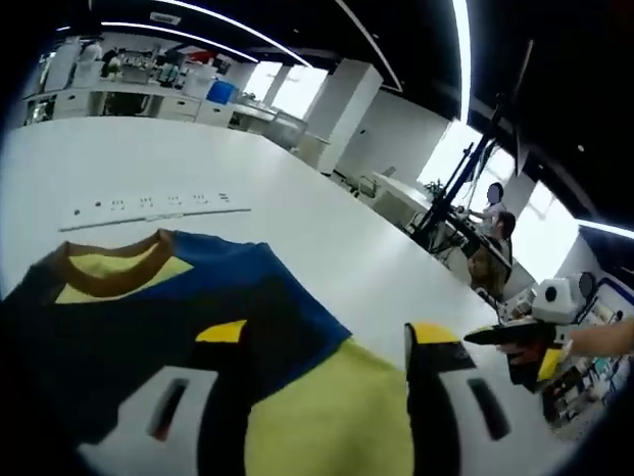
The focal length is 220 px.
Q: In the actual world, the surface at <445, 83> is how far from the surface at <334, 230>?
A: 4.28 metres.
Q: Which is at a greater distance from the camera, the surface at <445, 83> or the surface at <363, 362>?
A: The surface at <445, 83>.
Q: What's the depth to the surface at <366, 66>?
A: 3.21 metres.
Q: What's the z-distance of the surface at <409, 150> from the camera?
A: 4.25 metres.
